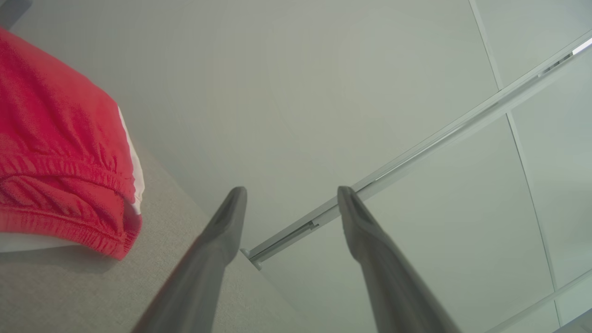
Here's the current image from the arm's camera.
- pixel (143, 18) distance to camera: 56 cm
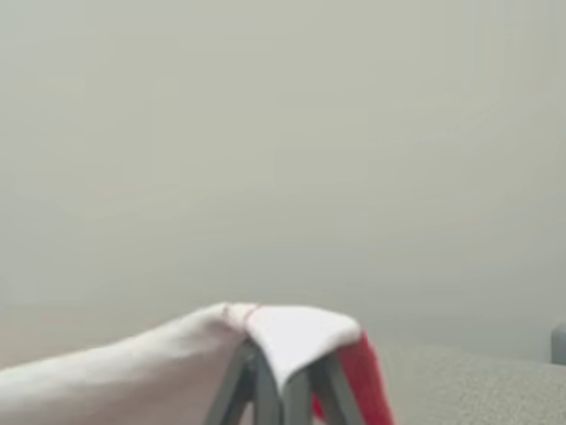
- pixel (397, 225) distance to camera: 74 cm
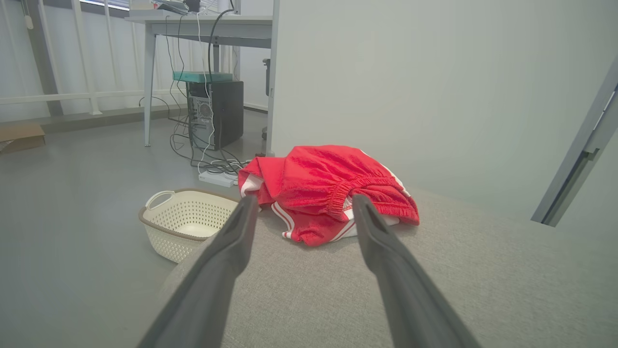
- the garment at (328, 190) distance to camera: 29 cm
